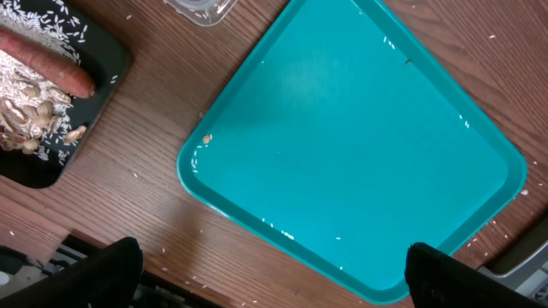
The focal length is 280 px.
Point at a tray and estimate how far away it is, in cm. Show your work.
Pixel: (356, 162)
Endpoints: (285, 251), (433, 59)
Apparent size = √((433 − 285)² + (251 − 59)²) = 242 px
Physical size ≈ 30.4 cm
Depth = focal length × physical size ÷ apparent size = 280 × 30.4 ÷ 242 = 35.2 cm
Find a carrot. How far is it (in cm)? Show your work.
Pixel: (60, 71)
Endpoints: (38, 72), (52, 52)
Apparent size = √((52 − 38)² + (72 − 52)²) = 24 px
Physical size ≈ 2.3 cm
Depth = focal length × physical size ÷ apparent size = 280 × 2.3 ÷ 24 = 26.8 cm
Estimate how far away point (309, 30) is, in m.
0.302
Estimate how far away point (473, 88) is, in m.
0.350
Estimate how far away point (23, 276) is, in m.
0.353
